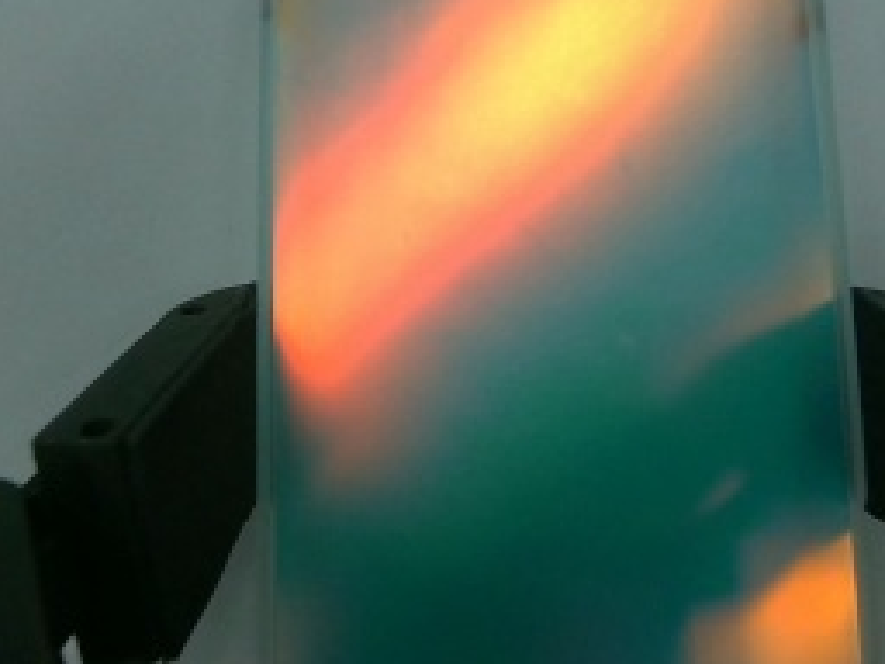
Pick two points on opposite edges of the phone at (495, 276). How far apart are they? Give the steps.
Physical span ≈ 6.8 cm
Opposite edges: (267, 276), (841, 276)
Span in pixels = 841 − 267 = 574 px
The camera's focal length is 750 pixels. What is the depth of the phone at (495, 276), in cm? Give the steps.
Depth = focal length × physical span / span in pixels = 750 × 6.8 / 574 = 8.9 cm
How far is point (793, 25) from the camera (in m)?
0.093
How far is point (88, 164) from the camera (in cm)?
11.1
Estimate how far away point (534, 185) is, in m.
0.089
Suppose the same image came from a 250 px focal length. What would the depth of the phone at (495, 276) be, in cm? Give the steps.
Depth = focal length × physical span / span in pixels = 250 × 6.8 / 574 = 3.0 cm
